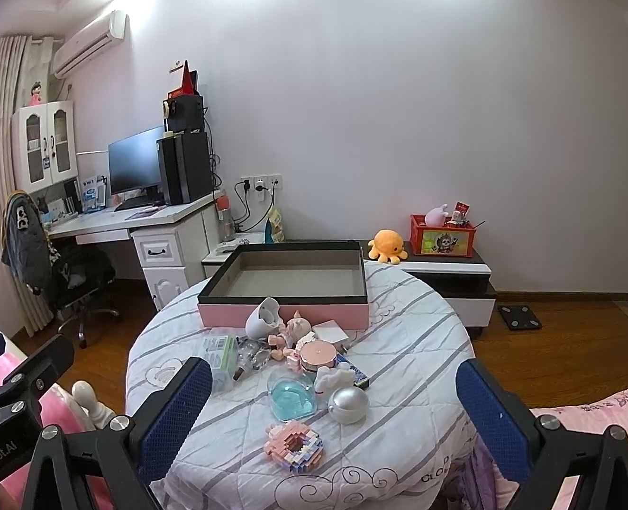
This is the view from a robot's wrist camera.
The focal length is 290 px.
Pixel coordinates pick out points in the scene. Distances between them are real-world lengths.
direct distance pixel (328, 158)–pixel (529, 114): 1.25 metres
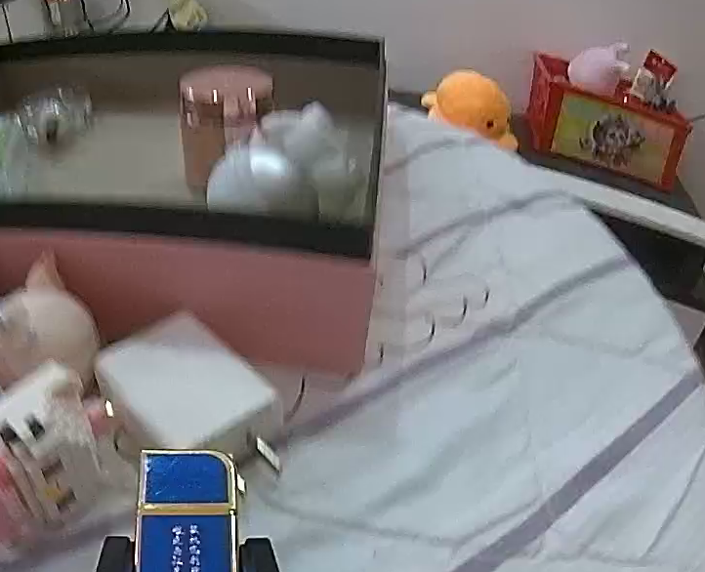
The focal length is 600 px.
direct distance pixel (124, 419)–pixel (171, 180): 0.17 metres
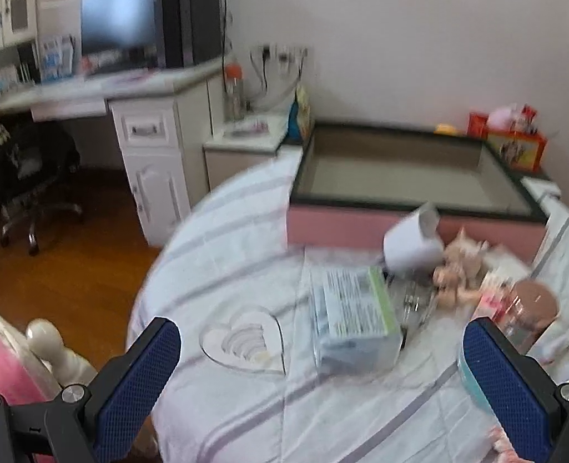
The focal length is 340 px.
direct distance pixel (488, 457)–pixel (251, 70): 1.59 metres
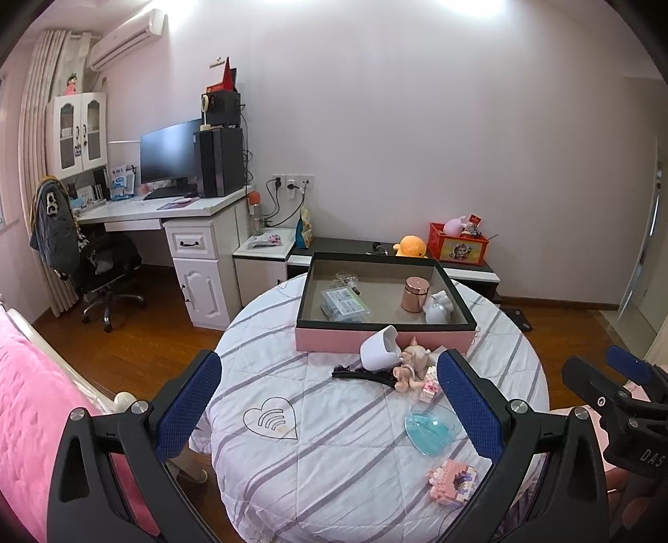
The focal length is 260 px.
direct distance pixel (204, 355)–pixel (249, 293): 1.42 metres
